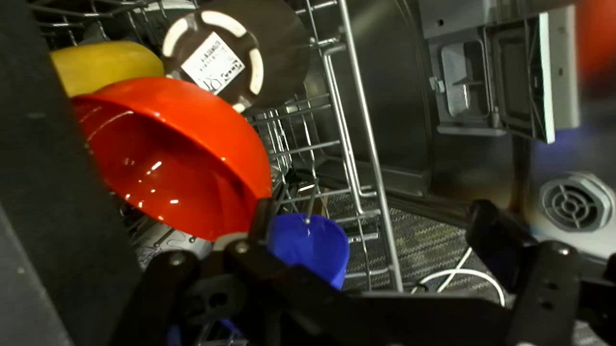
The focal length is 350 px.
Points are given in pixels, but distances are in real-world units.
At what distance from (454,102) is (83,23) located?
0.37m

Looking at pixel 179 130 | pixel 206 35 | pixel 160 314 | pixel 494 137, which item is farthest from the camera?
pixel 494 137

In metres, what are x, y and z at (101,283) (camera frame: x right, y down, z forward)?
(-0.068, 0.036, 0.116)

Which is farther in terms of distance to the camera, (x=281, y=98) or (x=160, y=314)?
(x=281, y=98)

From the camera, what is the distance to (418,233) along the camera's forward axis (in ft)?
3.33

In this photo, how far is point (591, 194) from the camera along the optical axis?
276 millimetres

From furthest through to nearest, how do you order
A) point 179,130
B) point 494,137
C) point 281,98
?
1. point 494,137
2. point 281,98
3. point 179,130

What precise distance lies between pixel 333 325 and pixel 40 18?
1.173 ft

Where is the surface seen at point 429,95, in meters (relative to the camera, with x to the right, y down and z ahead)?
(0.144, -0.092, 0.419)

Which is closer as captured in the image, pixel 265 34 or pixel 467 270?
pixel 265 34

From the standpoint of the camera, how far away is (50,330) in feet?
0.33

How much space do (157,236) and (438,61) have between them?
33.7 cm

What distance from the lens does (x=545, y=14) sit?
246mm

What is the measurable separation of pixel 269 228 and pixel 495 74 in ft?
0.96

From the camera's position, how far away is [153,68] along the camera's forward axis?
0.29 metres

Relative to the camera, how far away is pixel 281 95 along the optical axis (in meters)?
0.25

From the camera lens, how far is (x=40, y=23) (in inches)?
11.71

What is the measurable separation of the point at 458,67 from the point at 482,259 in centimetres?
27.4

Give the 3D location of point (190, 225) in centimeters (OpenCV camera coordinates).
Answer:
(-8.7, 3.9, 26.0)

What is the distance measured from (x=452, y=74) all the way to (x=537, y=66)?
11.5 centimetres

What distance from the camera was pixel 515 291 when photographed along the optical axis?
12.5 cm

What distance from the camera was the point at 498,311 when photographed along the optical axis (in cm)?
8.7

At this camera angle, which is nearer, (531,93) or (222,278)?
(222,278)
